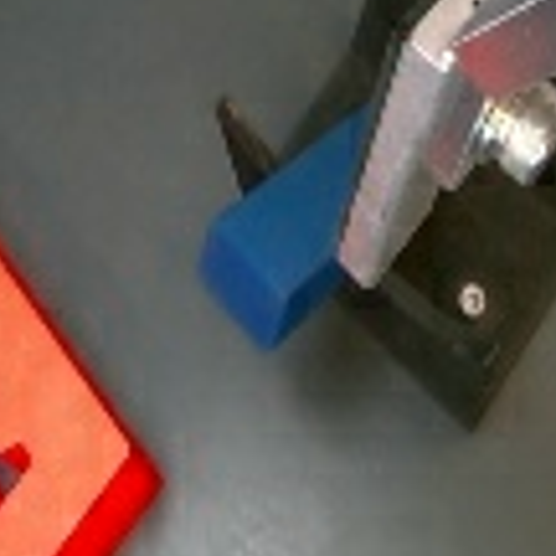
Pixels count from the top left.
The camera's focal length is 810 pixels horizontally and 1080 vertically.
How far do you reckon the surface at (198, 296) is from the bar at pixel (296, 229) (millimetres)? Leave out the unit.
=> 114
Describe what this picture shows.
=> A blue block sits by the metal and black parts of a gripper over a grey surface, with the corner of a red-orange board at the lower left.
From the viewpoint of this shot, is the surface at (18, 290) under 250mm away?
=> no
What depth does the camera see the bar at pixel (296, 229) at (millimetres)? Leave out the unit.
=> 268
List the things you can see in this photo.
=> Blue block, red-orange board with an opening, metal and black gripper parts, grey surface
From this vantage point, how far off is the surface at (249, 162) (millimetres)? Leave out the unit.
=> 326
